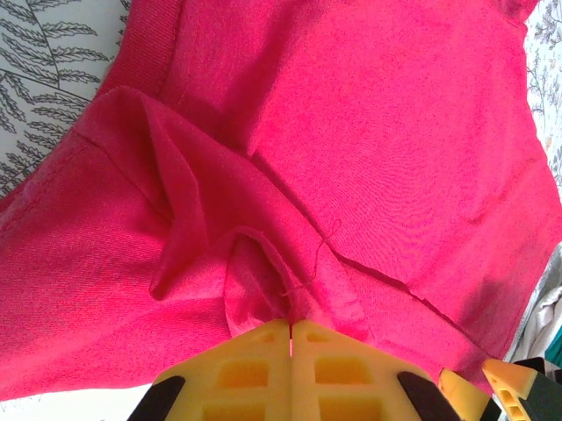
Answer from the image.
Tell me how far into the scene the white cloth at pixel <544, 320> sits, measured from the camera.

52.5 centimetres, roughly.

